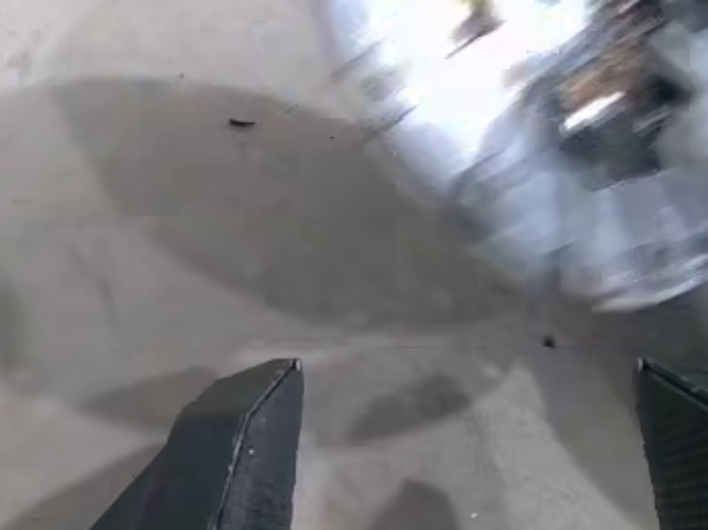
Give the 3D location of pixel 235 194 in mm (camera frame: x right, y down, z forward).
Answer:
(-23, -14, 158)

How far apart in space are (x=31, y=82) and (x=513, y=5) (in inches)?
4.32

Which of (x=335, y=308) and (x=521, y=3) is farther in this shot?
(x=335, y=308)

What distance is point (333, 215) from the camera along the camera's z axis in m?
0.157

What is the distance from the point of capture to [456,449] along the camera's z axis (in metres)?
0.124

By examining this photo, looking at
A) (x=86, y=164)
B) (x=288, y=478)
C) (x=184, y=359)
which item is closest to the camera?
(x=288, y=478)

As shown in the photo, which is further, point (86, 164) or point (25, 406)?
point (86, 164)

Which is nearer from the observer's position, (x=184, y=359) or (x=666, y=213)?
(x=666, y=213)

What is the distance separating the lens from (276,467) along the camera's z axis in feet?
0.321

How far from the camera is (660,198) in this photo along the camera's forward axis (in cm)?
10.7

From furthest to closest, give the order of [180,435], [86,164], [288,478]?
[86,164], [288,478], [180,435]

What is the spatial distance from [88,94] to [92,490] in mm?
93

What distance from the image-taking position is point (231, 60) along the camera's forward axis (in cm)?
18.6

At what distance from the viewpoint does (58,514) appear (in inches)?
4.21

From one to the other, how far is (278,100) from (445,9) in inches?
3.07

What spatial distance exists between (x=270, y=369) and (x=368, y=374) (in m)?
0.029

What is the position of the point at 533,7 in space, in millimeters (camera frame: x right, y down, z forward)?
(24, -34, 108)

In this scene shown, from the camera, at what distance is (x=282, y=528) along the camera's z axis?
0.098m

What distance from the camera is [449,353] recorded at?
0.450 ft

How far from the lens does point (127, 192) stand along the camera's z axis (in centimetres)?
15.5

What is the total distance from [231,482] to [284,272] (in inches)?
2.98

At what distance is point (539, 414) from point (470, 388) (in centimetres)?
1.2

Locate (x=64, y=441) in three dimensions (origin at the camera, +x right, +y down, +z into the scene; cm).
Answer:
(-4.2, 2.5, 11.5)
